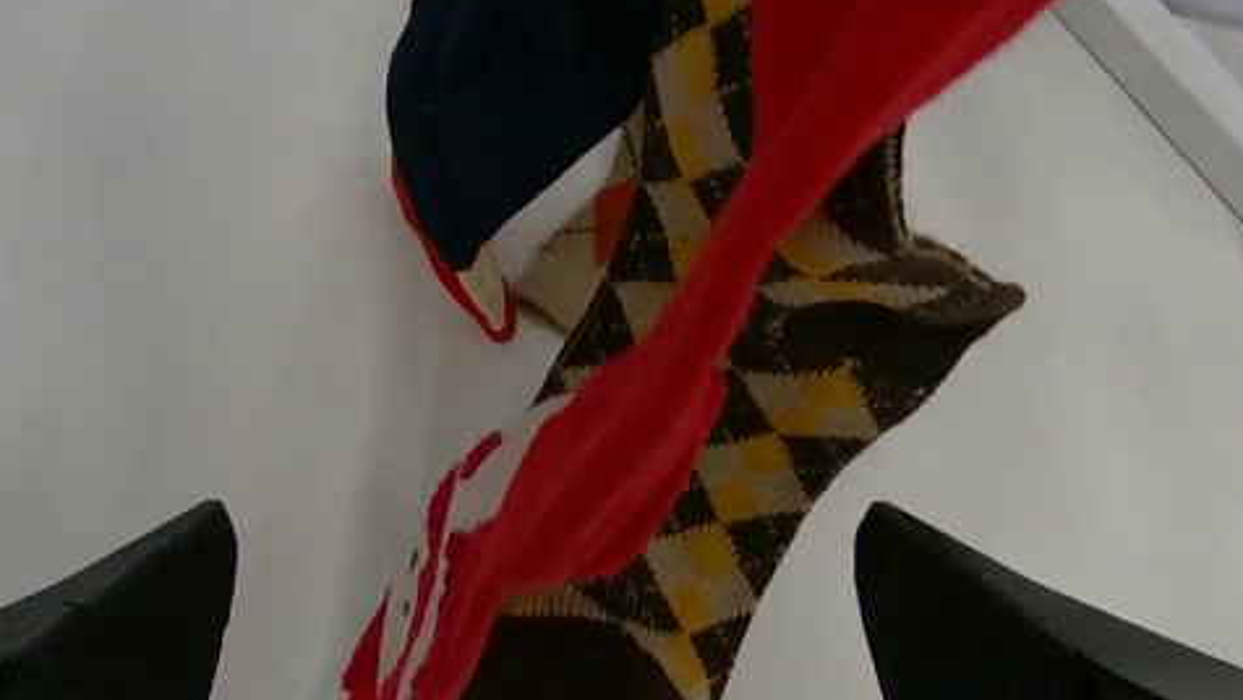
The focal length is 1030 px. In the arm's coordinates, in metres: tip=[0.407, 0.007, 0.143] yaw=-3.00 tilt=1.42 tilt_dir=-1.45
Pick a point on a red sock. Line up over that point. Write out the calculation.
Red sock: at (688, 348)
Going straight down, the gripper lands at: (543, 538)
Error right in the image ≈ 0.007 m
Error up in the image ≈ 0.002 m
Image right, in the arm's axes = (cos(yaw), sin(yaw)) = (cos(-3.00), sin(-3.00)) = (-0.990, -0.141)
Image up, in the arm's axes = (-sin(yaw), cos(yaw)) = (0.141, -0.990)
Move = error right × image right + error up × image up = 0.007 × (-0.990, -0.141) + 0.002 × (0.141, -0.990) = (-0.007, -0.003) m
Target = tip + move = (0.407, 0.007) + (-0.007, -0.003) = (0.400, 0.004) m
Distance to move = √((-0.007)² + (-0.003)²) = 0.008 m
Lined up before the move (within 0.02 m)? 0.008 < 0.02, so yes
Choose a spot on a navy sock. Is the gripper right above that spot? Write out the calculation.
Navy sock: at (549, 30)
Going straight down, the gripper lands at: (543, 538)
Error right in the image ≈ 0.000 m
Error up in the image ≈ 0.111 m
Image right, in the arm's axes = (cos(yaw), sin(yaw)) = (cos(-3.00), sin(-3.00)) = (-0.990, -0.141)
Image up, in the arm's axes = (-sin(yaw), cos(yaw)) = (0.141, -0.990)
Move = error right × image right + error up × image up = 0.000 × (-0.990, -0.141) + 0.111 × (0.141, -0.990) = (0.016, -0.110) m
Target = tip + move = (0.407, 0.007) + (0.016, -0.110) = (0.423, -0.103) m
Distance to move = √(0.016² + (-0.110)²) = 0.111 m
Lined up (within 0.02 m)? 0.111 ≥ 0.02, so no
